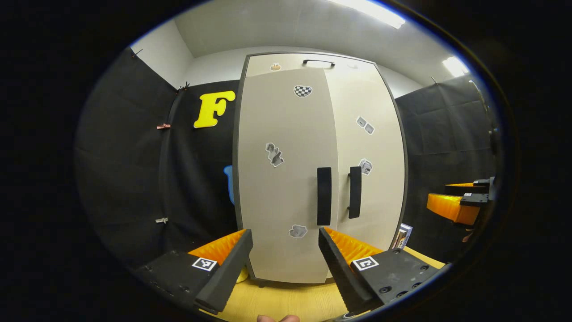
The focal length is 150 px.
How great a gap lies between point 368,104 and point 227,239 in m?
0.482

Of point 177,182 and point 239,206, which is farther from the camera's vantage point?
point 177,182

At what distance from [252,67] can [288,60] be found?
0.441 feet

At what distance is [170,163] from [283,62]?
94.5cm

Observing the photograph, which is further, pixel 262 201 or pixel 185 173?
pixel 185 173

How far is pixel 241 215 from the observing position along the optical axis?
34.3 cm

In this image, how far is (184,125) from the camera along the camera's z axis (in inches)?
31.06

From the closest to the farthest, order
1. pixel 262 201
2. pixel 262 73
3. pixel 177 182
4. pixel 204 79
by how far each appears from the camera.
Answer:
1. pixel 262 201
2. pixel 262 73
3. pixel 177 182
4. pixel 204 79

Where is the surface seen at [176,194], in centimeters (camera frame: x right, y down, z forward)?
(-73.5, 24.0, 73.8)

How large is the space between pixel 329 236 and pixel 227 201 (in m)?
0.843

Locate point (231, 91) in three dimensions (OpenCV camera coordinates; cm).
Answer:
(-40.3, -60.3, 88.3)

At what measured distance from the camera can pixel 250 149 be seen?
348 mm

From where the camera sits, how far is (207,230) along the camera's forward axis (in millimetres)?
780

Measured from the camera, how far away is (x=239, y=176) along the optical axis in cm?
34.9

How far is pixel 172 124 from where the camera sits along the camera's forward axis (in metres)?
0.759

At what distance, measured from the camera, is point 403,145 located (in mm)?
330

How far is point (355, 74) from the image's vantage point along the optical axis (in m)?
0.363
